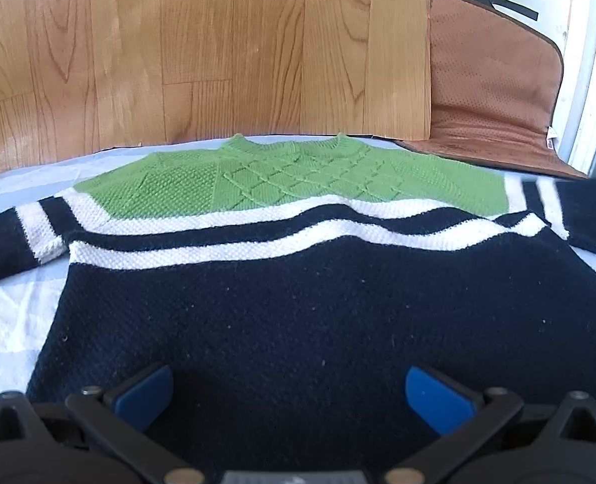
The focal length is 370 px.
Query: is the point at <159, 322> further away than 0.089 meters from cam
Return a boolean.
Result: True
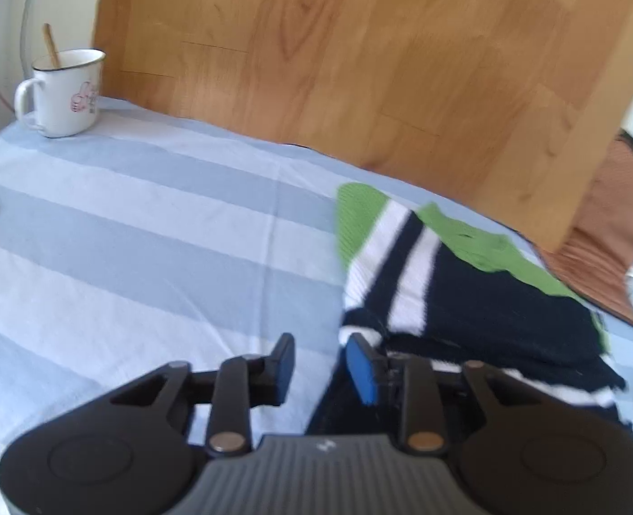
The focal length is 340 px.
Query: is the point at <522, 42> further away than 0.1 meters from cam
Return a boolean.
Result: True
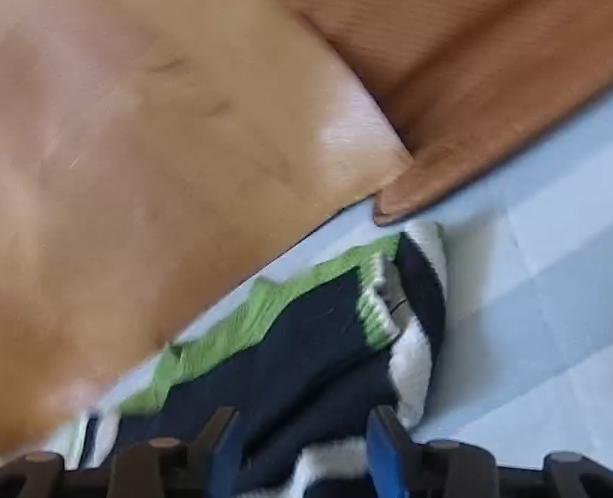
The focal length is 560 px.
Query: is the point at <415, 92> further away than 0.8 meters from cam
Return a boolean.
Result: False
